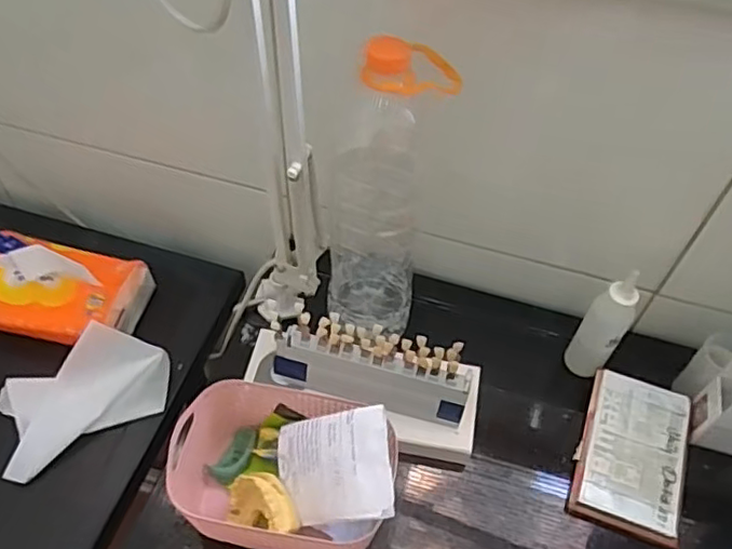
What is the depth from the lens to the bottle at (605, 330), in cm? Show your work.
Edges: (638, 271), (574, 375)
True size across the view ~ 11.7 cm
Size in the image = sqrt((638 - 574)**2 + (375 - 271)**2) = 122 px
Focal length ~ 650 px
Distance = focal length * true size / size in the image = 650 * 11.7 / 122 = 62.3 cm
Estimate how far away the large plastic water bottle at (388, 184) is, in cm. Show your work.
Edges: (417, 43), (354, 324)
True size across the view ~ 24.9 cm
Size in the image = sqrt((417 - 354)**2 + (324 - 43)**2) = 288 px
Distance = focal length * true size / size in the image = 650 * 24.9 / 288 = 56.2 cm
